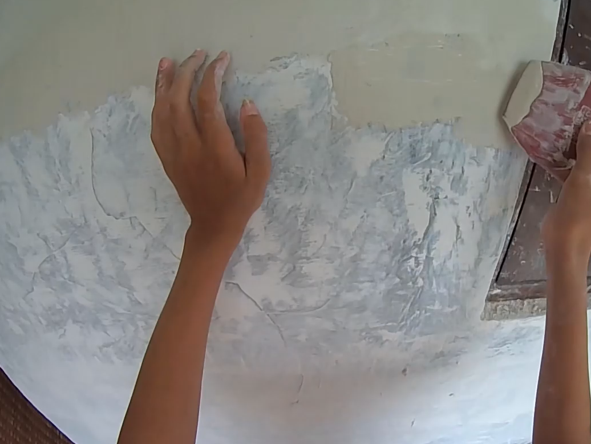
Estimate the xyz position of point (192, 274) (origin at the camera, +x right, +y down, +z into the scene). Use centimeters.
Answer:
(-8.3, 3.9, 27.1)

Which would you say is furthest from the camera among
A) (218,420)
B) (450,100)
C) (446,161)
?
(218,420)

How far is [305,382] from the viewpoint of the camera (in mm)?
485

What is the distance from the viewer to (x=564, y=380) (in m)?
0.219

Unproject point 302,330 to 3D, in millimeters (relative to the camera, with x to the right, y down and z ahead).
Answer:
(7, 134, 423)

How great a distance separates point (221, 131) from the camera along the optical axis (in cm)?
25.3

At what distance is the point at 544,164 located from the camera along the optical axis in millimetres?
258

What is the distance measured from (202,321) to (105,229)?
17.0cm

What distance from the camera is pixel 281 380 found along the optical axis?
48.4 cm

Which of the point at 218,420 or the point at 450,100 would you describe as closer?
the point at 450,100

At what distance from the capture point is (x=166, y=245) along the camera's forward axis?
0.356 m

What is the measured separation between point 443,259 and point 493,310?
156 millimetres

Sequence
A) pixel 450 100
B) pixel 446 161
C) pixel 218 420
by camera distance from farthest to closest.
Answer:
pixel 218 420, pixel 446 161, pixel 450 100

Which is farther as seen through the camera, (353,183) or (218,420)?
(218,420)

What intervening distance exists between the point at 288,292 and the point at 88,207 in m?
0.246

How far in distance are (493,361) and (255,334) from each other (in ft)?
1.256

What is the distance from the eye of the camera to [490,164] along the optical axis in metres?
0.304

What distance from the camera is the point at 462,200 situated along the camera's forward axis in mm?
326

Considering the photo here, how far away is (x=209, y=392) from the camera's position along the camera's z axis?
1.685 ft

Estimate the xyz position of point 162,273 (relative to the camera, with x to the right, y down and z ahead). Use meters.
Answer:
(-0.154, 0.053, 0.379)

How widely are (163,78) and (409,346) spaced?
42.9 centimetres

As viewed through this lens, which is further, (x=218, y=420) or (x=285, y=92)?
(x=218, y=420)

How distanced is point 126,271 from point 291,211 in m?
0.211
